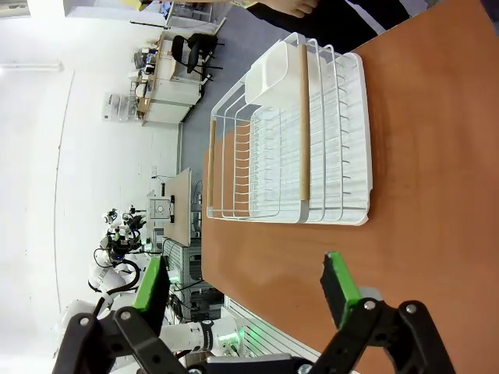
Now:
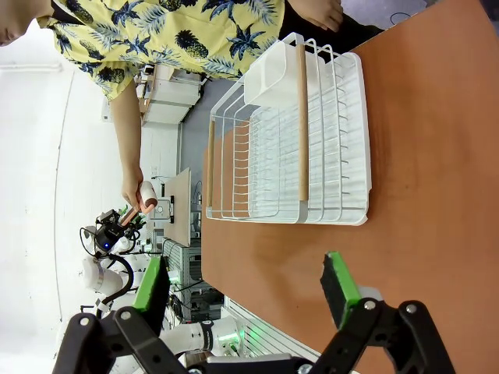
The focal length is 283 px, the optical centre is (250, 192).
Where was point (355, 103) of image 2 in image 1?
[357, 103]
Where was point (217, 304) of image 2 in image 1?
[217, 303]
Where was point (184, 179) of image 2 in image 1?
[184, 179]
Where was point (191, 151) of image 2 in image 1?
[191, 151]
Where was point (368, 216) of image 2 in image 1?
[369, 216]
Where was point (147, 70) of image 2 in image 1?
[148, 69]
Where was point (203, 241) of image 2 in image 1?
[204, 240]
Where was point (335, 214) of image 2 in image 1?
[336, 214]
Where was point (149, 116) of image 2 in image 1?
[149, 115]
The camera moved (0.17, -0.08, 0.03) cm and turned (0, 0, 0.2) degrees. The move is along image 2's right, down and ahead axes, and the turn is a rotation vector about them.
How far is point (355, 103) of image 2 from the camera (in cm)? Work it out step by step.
In image 1: (357, 103)
Lens distortion: too large to triangulate
Estimated depth ≈ 45.9 cm
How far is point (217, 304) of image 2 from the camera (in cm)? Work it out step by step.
In image 1: (217, 303)
Lens distortion: too large to triangulate
Estimated depth ≈ 228.0 cm
